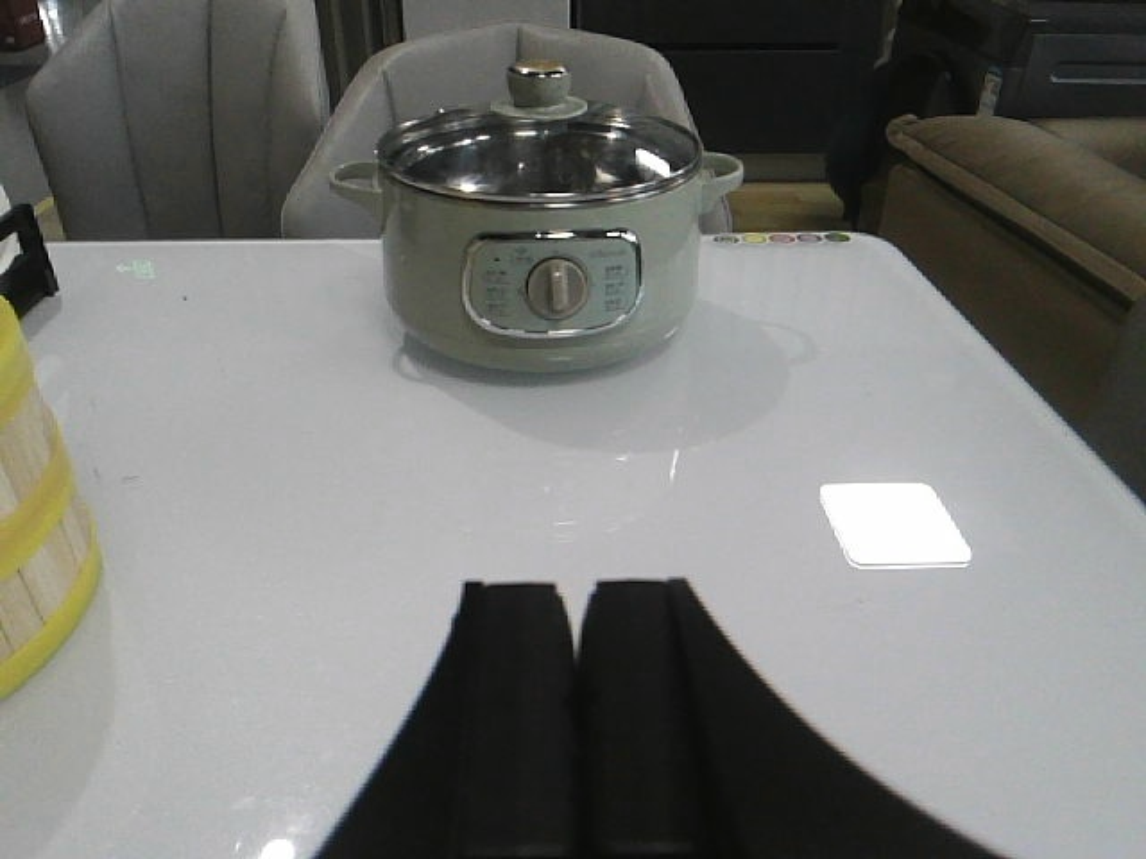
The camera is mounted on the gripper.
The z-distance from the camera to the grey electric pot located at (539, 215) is 22 in.
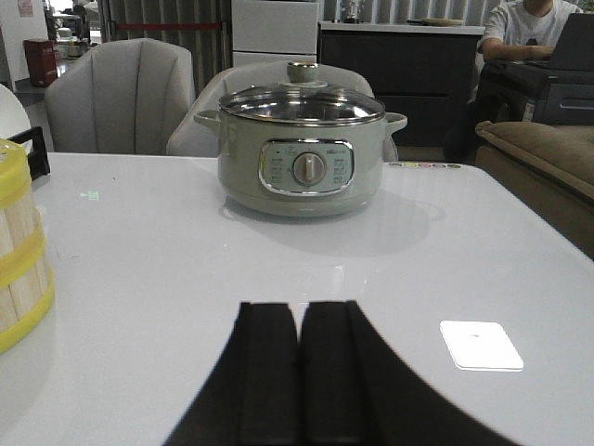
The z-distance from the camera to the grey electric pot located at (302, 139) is 22 in.
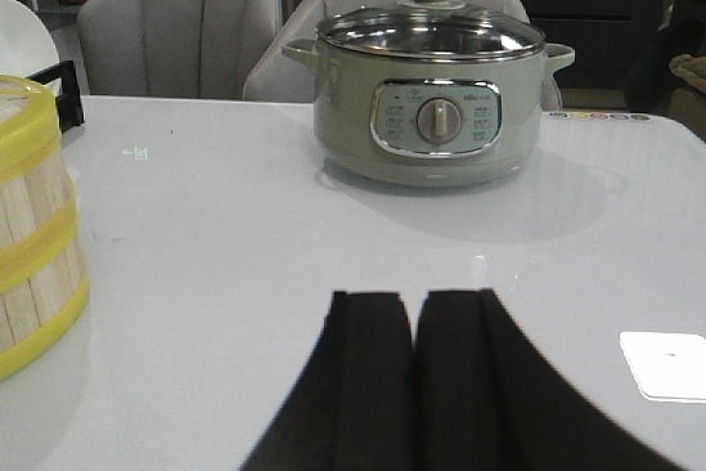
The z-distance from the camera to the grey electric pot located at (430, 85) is 22 in.
